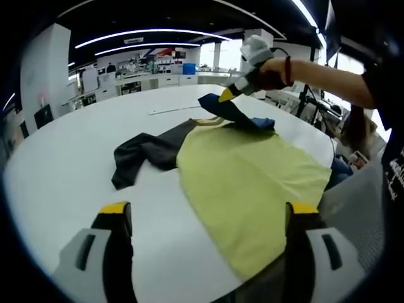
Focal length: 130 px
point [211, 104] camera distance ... 33.8 centimetres
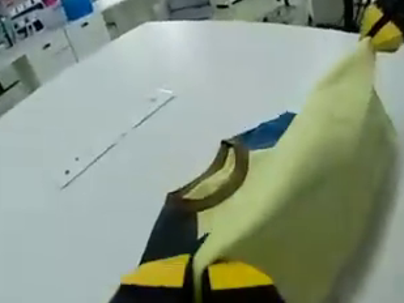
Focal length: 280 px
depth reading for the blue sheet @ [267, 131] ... 41.3 centimetres
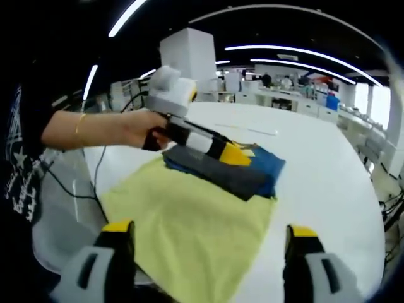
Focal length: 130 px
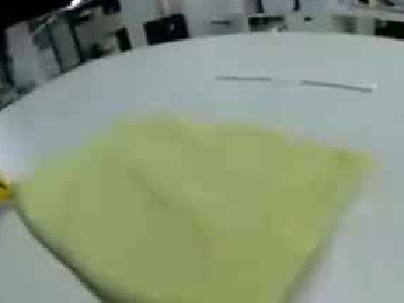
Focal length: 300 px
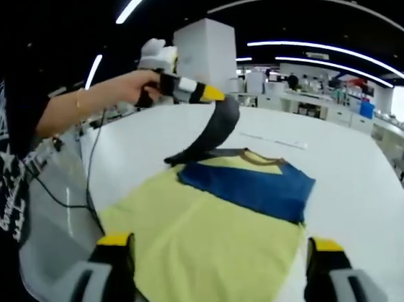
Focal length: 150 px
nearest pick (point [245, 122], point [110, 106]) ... Point [110, 106]
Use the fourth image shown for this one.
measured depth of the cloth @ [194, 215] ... 21.1 centimetres
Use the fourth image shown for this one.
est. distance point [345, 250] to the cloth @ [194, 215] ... 10.9 centimetres
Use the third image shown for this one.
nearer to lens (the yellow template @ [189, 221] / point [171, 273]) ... Point [171, 273]
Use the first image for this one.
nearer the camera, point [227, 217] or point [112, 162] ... Point [227, 217]
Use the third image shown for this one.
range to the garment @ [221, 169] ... 31.4 centimetres
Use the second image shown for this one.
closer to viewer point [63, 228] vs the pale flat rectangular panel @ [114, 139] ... Point [63, 228]
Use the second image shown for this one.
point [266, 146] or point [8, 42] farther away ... Point [8, 42]
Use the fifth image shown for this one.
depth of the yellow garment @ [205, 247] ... 19.1 centimetres
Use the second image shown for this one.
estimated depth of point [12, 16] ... 416.2 centimetres
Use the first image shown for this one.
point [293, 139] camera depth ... 41.6 centimetres
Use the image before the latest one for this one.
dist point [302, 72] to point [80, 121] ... 42.4 centimetres
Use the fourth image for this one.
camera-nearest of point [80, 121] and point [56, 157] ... Point [56, 157]
